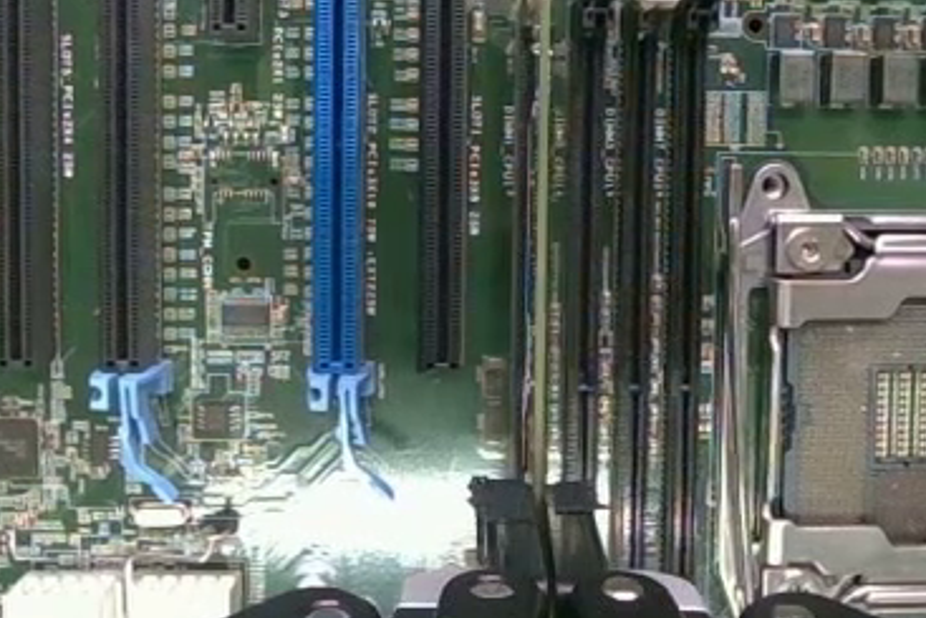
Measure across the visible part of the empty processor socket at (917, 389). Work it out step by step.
True size: about 8.4 cm
Edge pixels: (911, 616), (922, 207)
Apparent size = sqrt((922 - 911)^2 + (616 - 207)^2) = 409 px
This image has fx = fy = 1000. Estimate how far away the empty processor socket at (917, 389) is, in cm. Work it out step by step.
Depth = focal length * true size / apparent size = 1000 * 8.4 / 409 = 20.5 cm
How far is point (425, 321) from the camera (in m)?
0.197
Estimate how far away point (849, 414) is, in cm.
20.1
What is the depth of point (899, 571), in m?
0.201
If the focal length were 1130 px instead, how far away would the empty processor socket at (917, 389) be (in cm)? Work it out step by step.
Depth = focal length * true size / apparent size = 1130 * 8.4 / 409 = 23.2 cm
